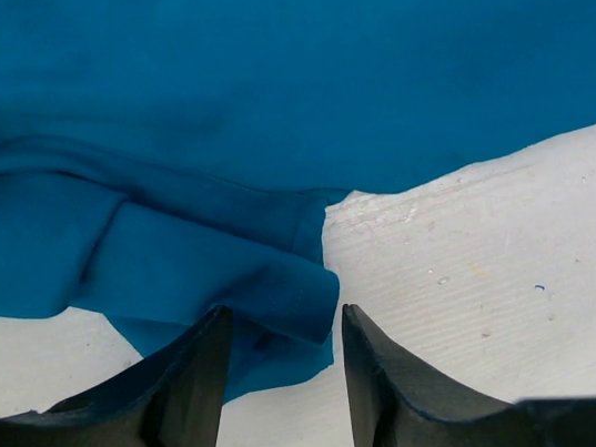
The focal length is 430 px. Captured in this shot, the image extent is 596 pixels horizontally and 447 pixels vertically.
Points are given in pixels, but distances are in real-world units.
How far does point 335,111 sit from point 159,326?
0.325 ft

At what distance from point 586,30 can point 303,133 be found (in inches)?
4.34

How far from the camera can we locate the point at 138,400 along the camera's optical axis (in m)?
0.072

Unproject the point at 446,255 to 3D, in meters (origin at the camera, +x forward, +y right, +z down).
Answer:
(0.174, 0.061, 0.013)

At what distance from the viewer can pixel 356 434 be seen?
0.395ft

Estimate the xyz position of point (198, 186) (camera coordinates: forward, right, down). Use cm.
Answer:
(14.8, -3.4, -1.2)

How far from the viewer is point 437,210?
0.168 meters

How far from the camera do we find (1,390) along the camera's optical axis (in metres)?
0.165

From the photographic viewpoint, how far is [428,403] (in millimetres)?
69

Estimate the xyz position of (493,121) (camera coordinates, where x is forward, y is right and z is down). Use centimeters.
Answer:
(16.0, 7.3, -3.8)

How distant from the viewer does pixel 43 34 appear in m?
0.132

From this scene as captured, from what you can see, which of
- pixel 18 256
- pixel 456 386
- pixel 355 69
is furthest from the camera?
pixel 355 69

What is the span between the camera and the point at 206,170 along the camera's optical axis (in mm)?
148

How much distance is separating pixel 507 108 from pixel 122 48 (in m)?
0.134

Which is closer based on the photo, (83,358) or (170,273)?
(170,273)

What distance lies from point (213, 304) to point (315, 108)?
0.075 metres

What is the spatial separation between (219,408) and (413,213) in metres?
0.099

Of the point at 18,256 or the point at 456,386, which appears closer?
the point at 456,386

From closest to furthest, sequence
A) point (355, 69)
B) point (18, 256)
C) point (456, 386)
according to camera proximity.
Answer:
point (456, 386) → point (18, 256) → point (355, 69)

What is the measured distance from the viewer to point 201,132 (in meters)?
0.146

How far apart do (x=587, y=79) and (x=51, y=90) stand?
0.187m

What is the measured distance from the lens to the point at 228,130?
0.148m

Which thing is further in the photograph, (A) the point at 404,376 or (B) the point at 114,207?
(B) the point at 114,207
